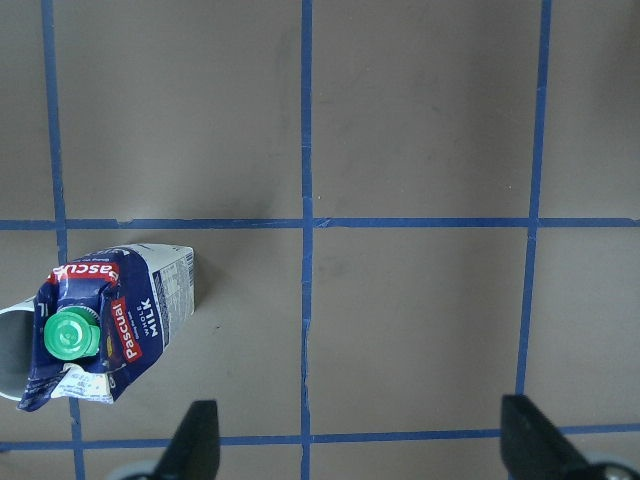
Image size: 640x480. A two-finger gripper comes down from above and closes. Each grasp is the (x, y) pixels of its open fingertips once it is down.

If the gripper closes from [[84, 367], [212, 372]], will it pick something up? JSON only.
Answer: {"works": false, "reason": "finger_hits_object"}

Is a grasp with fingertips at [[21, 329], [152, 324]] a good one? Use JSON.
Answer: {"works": true}

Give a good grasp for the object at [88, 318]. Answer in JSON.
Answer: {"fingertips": [[24, 349], [153, 389]]}

